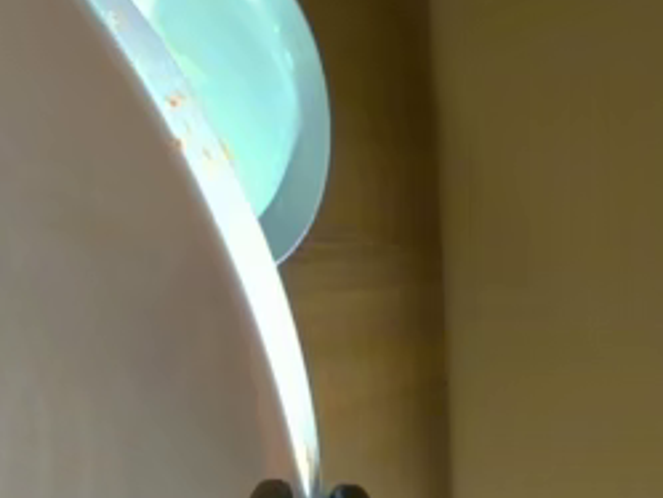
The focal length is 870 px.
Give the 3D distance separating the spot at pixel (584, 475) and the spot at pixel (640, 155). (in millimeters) Taking depth into account, the spot at pixel (584, 475) and the spot at pixel (640, 155) are 251 millimeters apart.
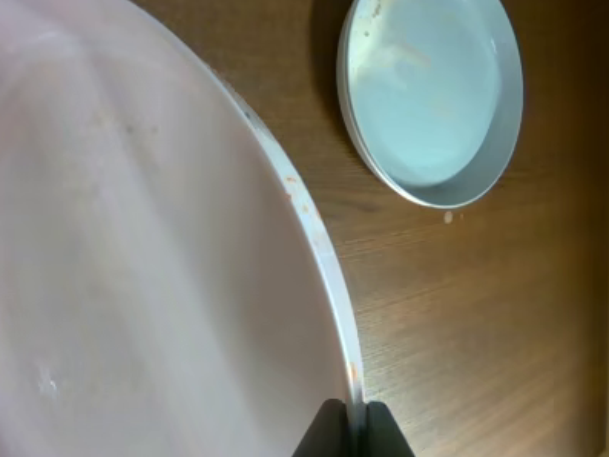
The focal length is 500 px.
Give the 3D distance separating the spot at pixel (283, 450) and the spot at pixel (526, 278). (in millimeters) Taking depth into account, the spot at pixel (283, 450) and the spot at pixel (526, 278) are 434 millimeters apart.
